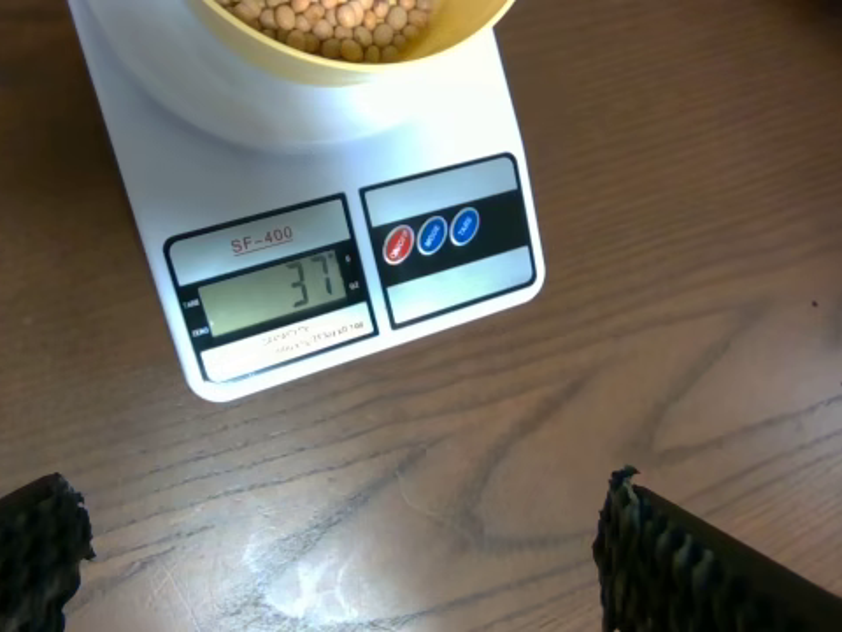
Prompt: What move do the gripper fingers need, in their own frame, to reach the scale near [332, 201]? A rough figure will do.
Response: 0 centimetres to the left, 2 centimetres up, 14 centimetres forward

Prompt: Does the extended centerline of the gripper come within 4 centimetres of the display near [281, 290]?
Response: Yes

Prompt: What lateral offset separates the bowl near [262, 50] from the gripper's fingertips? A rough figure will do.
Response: 2 centimetres to the left

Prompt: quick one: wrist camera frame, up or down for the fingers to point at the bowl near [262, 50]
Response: Up

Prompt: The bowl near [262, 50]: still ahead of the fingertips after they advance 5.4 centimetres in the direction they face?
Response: Yes

